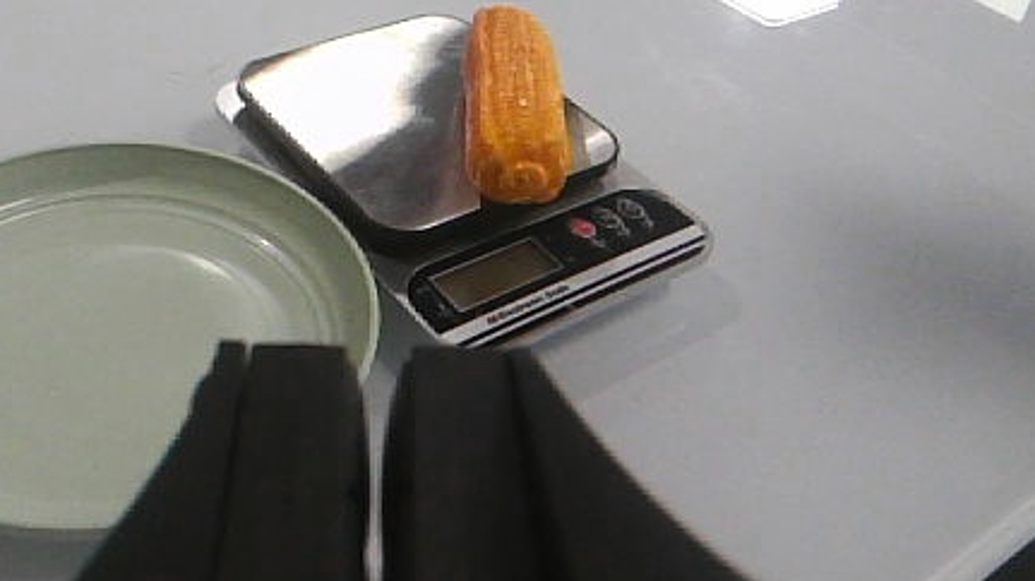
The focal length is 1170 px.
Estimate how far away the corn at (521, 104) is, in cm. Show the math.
Real size ≈ 3.9 cm
Opposite edges: (467, 104), (563, 104)
Apparent size = 563 - 467 = 96 px
Depth = focal length · real size / apparent size = 1170 · 3.9 / 96 = 47.5 cm
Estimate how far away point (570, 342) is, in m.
0.48
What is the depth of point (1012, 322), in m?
0.52
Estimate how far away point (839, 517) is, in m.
0.42
